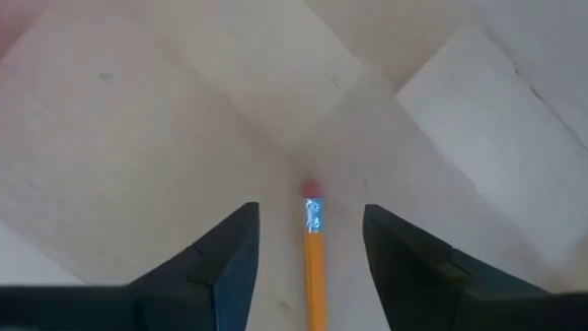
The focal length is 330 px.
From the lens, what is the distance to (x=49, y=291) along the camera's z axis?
3.3cm

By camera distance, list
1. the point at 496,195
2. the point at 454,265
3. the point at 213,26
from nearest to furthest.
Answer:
the point at 454,265
the point at 213,26
the point at 496,195

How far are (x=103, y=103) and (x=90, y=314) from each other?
0.107 meters

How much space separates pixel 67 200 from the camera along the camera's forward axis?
0.123 metres

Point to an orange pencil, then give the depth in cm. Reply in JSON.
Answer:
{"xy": [315, 278], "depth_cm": 13.4}

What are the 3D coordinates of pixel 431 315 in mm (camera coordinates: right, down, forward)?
(28, 31, 68)

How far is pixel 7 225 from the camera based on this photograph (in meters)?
0.122

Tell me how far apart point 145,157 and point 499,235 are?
0.506 ft

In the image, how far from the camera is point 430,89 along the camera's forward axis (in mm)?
133

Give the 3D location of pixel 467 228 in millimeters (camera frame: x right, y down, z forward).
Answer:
(76, 28, 145)

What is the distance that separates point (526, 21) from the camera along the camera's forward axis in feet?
0.438

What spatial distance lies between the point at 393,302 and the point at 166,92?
4.05 inches

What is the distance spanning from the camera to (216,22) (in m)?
0.119

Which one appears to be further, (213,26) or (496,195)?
(496,195)

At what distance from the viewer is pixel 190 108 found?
0.404ft

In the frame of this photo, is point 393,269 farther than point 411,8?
No

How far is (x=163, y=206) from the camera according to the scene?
12.8 centimetres

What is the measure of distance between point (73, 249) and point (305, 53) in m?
0.120
